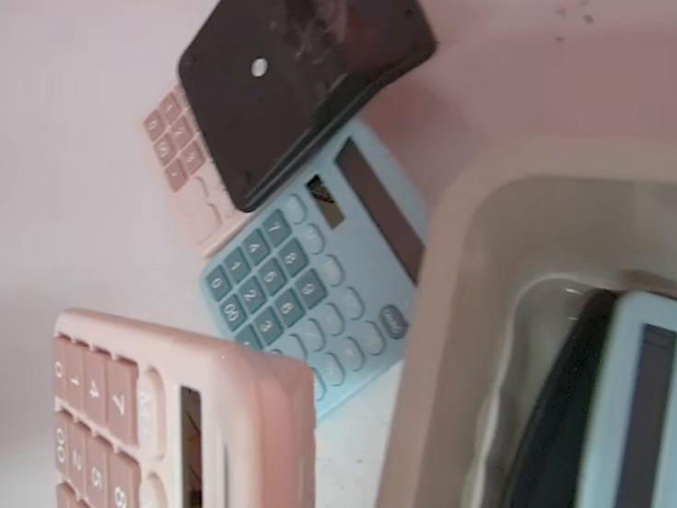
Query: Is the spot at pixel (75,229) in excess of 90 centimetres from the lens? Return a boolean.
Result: False
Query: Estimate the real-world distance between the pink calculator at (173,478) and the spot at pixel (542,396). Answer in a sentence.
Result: The 3D distance between the pink calculator at (173,478) and the spot at pixel (542,396) comes to 20.6 centimetres.
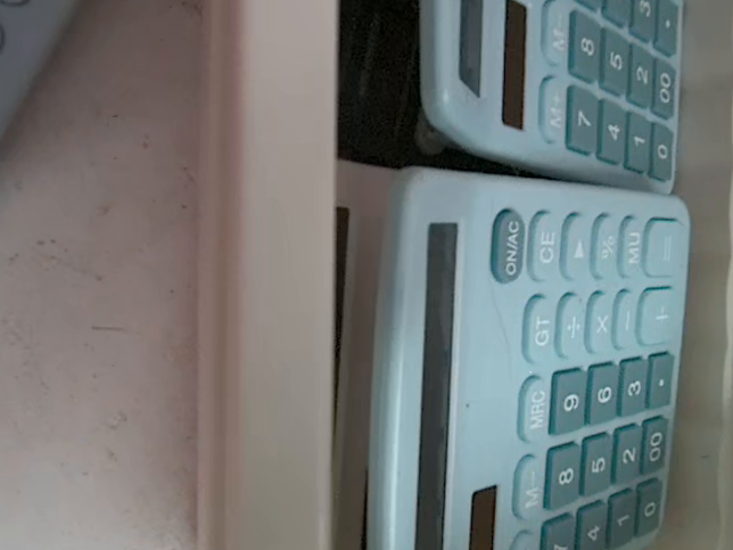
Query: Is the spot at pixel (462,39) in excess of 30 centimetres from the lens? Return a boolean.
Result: False
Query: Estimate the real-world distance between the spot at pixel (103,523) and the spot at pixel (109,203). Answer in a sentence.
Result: The 3D distance between the spot at pixel (103,523) and the spot at pixel (109,203) comes to 8.2 centimetres.
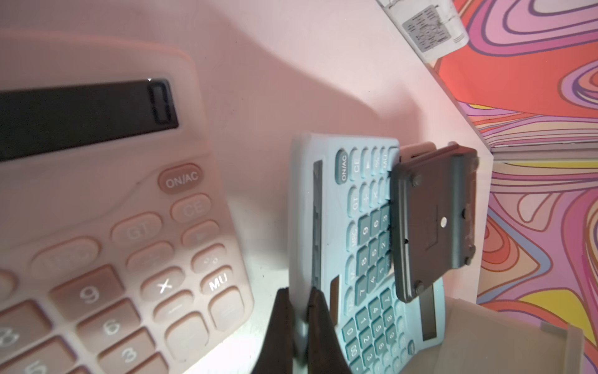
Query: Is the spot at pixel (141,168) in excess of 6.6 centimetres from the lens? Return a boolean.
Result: True
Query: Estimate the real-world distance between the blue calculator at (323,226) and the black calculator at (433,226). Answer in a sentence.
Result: The 3D distance between the blue calculator at (323,226) and the black calculator at (433,226) comes to 14.0 centimetres.
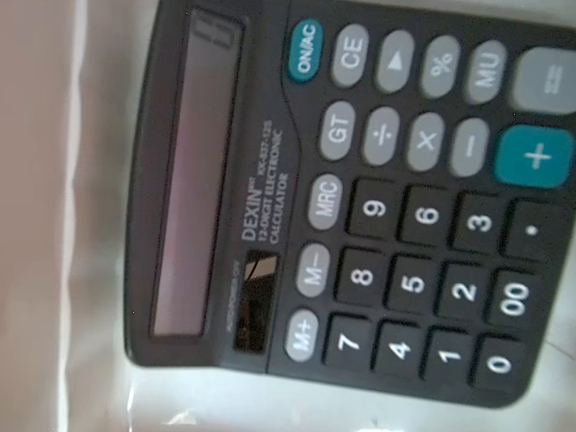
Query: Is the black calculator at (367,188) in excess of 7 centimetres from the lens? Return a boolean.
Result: True
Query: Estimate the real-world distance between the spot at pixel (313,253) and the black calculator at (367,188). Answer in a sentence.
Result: The 3D distance between the spot at pixel (313,253) and the black calculator at (367,188) comes to 2.6 centimetres.
